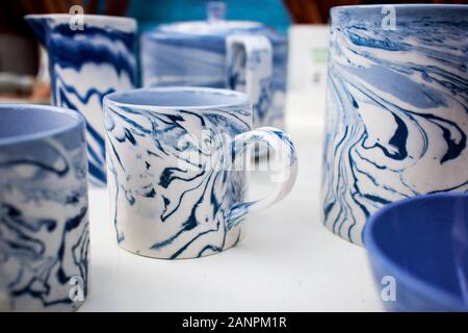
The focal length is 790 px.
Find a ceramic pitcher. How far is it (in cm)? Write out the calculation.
Position in the image: (87, 69)
Opposite edges: (81, 17), (102, 185)
Size in the image = sqrt((102 - 81)**2 + (185 - 17)**2) = 169 px
Actual size ~ 12.7 cm
Distance = focal length * actual size / size in the image = 790 * 12.7 / 169 = 59.4 cm
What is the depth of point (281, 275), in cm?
48.9
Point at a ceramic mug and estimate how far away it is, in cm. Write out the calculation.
Position in the image: (185, 169)
Opposite edges: (112, 204), (277, 129)
Size in the image = sqrt((277 - 112)**2 + (204 - 129)**2) = 181 px
Actual size ~ 11.2 cm
Distance = focal length * actual size / size in the image = 790 * 11.2 / 181 = 48.9 cm
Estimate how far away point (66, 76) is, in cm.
58.6
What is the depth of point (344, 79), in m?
0.51
